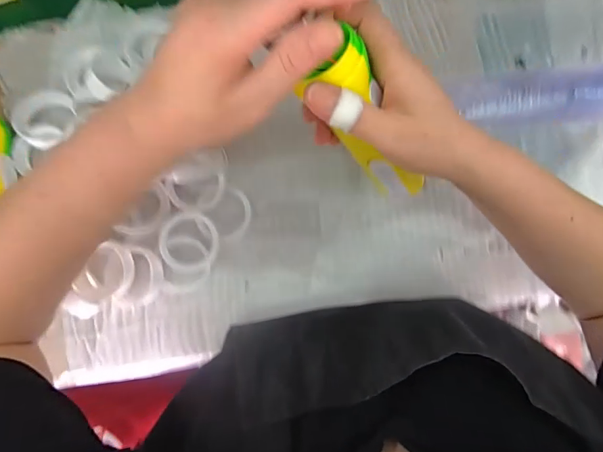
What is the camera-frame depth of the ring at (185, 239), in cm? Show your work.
Edge pixels: (188, 212), (188, 274)
Physical span across the line of sight ~ 5.7 cm
Apparent span = 274 - 212 = 62 px
Focal length ~ 410 px
Depth = focal length * physical span / apparent span = 410 * 5.7 / 62 = 37.7 cm
